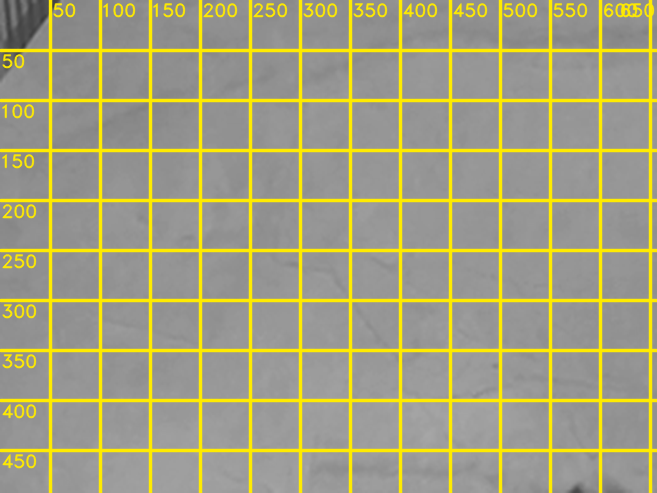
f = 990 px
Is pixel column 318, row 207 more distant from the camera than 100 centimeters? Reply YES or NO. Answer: NO
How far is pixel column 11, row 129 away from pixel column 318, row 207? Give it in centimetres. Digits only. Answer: 28.2
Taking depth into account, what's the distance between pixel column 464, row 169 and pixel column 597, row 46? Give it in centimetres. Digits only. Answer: 6.7
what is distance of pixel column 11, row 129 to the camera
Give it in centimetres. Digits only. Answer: 62.5
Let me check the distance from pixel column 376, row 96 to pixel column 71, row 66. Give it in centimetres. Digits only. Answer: 25.6
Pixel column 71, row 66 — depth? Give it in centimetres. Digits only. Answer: 62.1
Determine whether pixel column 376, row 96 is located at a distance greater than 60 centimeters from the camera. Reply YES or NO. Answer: NO
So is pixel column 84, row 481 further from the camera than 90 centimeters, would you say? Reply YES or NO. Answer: NO
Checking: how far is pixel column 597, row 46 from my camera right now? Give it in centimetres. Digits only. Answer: 38.6
